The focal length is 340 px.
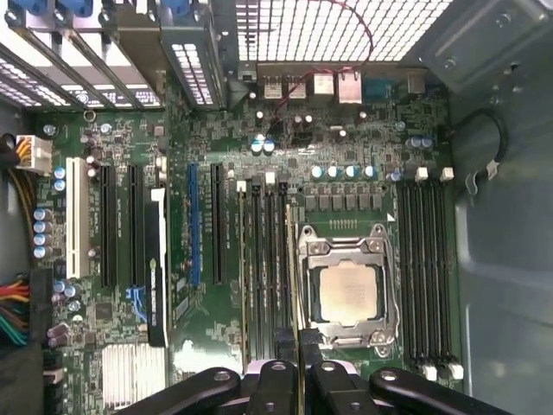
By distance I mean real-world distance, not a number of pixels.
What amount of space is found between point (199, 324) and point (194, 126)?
151mm

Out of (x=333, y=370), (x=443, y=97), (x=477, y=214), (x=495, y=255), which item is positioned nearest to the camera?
(x=333, y=370)

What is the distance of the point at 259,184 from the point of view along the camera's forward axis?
0.245 m

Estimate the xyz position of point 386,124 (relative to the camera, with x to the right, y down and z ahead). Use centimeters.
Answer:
(8.9, -7.0, 27.3)

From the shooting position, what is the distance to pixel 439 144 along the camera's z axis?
10.83 inches

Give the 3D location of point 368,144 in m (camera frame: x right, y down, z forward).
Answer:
(0.074, -0.054, 0.272)

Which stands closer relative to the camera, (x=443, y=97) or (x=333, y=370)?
(x=333, y=370)

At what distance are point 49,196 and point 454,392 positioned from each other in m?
0.276

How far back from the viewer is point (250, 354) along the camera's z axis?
255 mm

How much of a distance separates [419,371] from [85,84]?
0.308 metres

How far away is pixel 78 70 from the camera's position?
7.77 inches

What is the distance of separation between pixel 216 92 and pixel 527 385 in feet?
0.891

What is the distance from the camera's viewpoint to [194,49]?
0.175m

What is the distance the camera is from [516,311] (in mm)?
214

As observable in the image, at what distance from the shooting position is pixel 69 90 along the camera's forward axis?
8.79 inches

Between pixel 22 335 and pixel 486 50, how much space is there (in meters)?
0.331

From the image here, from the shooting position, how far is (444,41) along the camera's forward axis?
7.86 inches

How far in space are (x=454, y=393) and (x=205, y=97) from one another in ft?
0.716

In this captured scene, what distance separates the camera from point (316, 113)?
0.270 metres

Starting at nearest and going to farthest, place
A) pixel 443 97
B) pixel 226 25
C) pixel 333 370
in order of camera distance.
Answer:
1. pixel 333 370
2. pixel 226 25
3. pixel 443 97

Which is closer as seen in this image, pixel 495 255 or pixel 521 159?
pixel 521 159

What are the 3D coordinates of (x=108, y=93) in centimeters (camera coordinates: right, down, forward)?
(-11.4, -8.1, 23.2)

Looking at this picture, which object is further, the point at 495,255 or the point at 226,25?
the point at 495,255
